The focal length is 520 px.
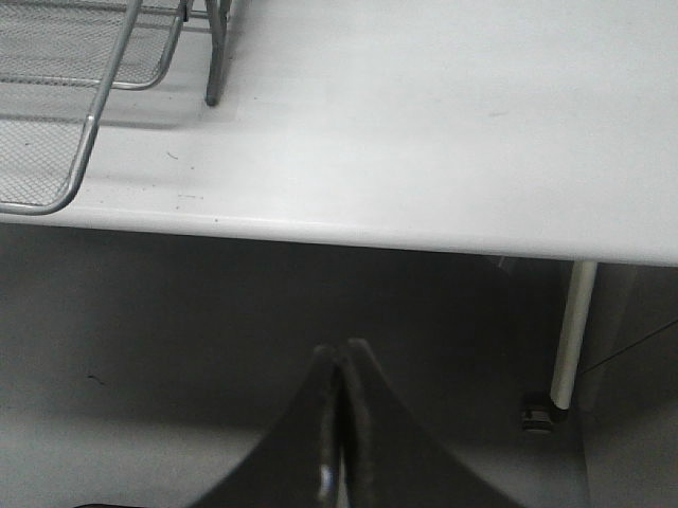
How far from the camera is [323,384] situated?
9.2 centimetres

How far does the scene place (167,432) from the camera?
3.355ft

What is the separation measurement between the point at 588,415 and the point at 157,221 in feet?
2.73

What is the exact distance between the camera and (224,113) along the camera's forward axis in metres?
0.45

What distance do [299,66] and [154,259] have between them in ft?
2.72

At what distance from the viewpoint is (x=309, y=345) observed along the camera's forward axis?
1096 mm

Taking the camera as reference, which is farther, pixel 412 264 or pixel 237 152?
pixel 412 264

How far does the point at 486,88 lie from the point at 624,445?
61.8 cm

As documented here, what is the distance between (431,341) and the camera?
109.7 cm

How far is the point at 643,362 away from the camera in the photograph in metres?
0.73

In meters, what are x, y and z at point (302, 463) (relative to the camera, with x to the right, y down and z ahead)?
(-0.004, 0.029, 0.069)

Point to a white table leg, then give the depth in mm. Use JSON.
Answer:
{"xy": [569, 339], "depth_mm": 900}

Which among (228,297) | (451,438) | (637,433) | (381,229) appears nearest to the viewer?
(381,229)

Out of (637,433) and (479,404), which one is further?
(479,404)

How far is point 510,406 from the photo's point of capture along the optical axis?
1034mm

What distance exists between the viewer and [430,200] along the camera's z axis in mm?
408

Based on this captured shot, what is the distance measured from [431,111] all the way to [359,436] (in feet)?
1.33

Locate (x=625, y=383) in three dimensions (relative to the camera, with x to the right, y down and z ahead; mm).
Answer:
(428, 210, 778)
